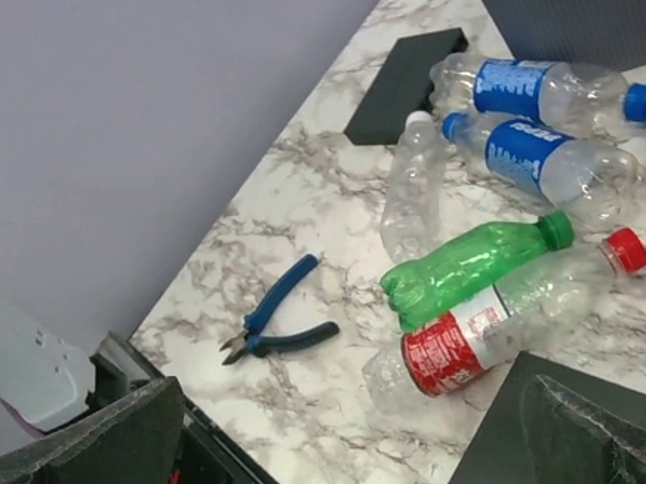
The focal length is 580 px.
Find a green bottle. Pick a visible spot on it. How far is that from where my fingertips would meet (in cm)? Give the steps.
Where the fingertips would meet: at (349, 391), depth: about 14.9 cm
Green bottle: at (486, 267), depth: about 45.9 cm
Ahead = object depth - fingertip depth = 45.9 - 14.9 = 31.0 cm
Right of the fingertips: about 9.6 cm
Down from the fingertips: about -5.7 cm
Distance = sqrt(ahead^2 + right^2 + down^2) = sqrt(31.0^2 + 9.6^2 + (-5.7)^2) = 32.9 cm
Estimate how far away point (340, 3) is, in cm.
90.5
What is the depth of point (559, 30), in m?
0.531
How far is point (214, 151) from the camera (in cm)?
84.6
